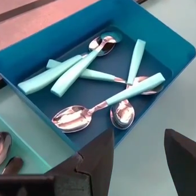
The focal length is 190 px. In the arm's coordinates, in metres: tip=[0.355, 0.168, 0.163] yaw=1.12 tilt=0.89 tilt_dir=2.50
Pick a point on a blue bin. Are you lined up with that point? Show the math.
Blue bin: at (172, 42)
Spot straight below the gripper: (103, 178)
Error right in the image ≈ 0.107 m
Error up in the image ≈ 0.225 m
Image right, in the arm's axes = (cos(yaw), sin(yaw)) = (cos(1.12), sin(1.12)) = (0.436, 0.900)
Image up, in the arm's axes = (-sin(yaw), cos(yaw)) = (-0.900, 0.436)
Move = error right × image right + error up × image up = 0.107 × (0.436, 0.900) + 0.225 × (-0.900, 0.436) = (-0.156, 0.194) m
Target = tip + move = (0.355, 0.168) + (-0.156, 0.194) = (0.199, 0.362) m
Distance to move = √((-0.156)² + 0.194²) = 0.249 m
Lined up (within 0.02 m)? 0.249 ≥ 0.02, so no
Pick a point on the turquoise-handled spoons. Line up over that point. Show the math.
Turquoise-handled spoons: at (78, 72)
Spot straight below the gripper: (103, 178)
Error right in the image ≈ -0.051 m
Error up in the image ≈ 0.152 m
Image right, in the arm's axes = (cos(yaw), sin(yaw)) = (cos(1.12), sin(1.12)) = (0.436, 0.900)
Image up, in the arm's axes = (-sin(yaw), cos(yaw)) = (-0.900, 0.436)
Move = error right × image right + error up × image up = -0.051 × (0.436, 0.900) + 0.152 × (-0.900, 0.436) = (-0.159, 0.020) m
Target = tip + move = (0.355, 0.168) + (-0.159, 0.020) = (0.196, 0.188) m
Distance to move = √((-0.159)² + 0.020²) = 0.160 m
Lined up before the move (within 0.02 m)? 0.160 ≥ 0.02, so no
